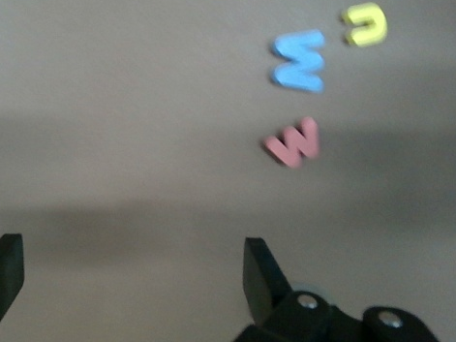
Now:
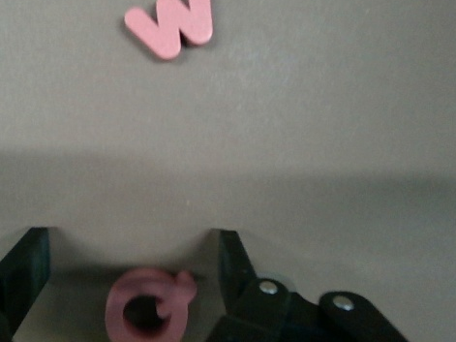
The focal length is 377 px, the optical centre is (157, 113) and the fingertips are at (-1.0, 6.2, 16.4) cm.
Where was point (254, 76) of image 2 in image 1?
[345, 179]
